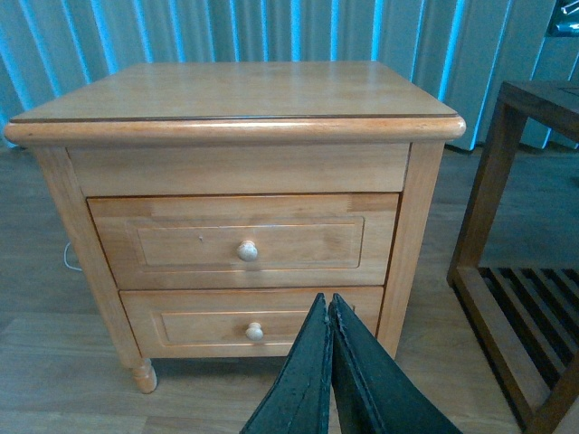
[request] Ranking the surface at 241,208 and the surface at 415,52 by distance from the camera, which comes out farther?
[reply] the surface at 415,52
[request] Estimate the camera's range to the surface at 312,222. In inches, please.
[reply] 17.4 inches
[request] Would the surface at 507,170 be farther from the viewpoint than the surface at 80,137? Return a boolean.
[reply] true
[request] Please identify which of the surface at 270,277 and the surface at 123,21 is nearest the camera.
[reply] the surface at 270,277
